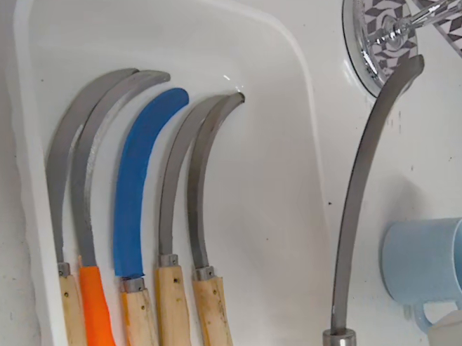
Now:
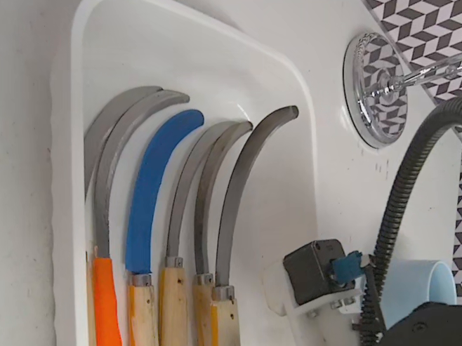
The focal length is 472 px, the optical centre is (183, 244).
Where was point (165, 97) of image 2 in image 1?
[141, 80]
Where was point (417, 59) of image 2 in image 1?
out of view
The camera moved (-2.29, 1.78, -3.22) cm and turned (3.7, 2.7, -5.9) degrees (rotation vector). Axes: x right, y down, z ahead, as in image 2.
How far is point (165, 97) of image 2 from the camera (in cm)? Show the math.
Same point in image 1: (141, 80)
Lens distortion: small, but non-square pixels can throw off triangulation
Depth ≈ 41.5 cm
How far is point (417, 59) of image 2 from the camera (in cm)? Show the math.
Same point in image 1: out of view, so can't triangulate
Depth ≈ 75.5 cm
